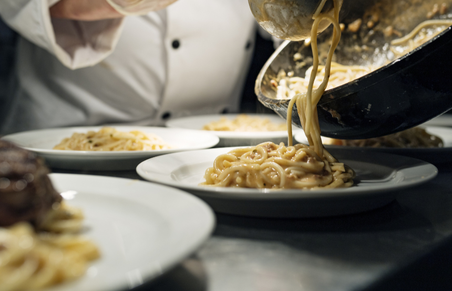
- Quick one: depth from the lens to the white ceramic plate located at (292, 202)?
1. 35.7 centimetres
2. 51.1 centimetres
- 2
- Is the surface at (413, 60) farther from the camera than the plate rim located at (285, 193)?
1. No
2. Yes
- 2
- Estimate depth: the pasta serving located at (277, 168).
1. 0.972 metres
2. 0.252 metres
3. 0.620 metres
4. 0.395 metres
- 3
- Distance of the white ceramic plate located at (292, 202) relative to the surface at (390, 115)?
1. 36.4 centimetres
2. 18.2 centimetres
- 2
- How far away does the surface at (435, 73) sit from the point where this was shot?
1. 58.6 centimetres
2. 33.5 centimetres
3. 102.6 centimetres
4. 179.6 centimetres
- 1
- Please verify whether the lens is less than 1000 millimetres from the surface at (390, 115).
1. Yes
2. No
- 1
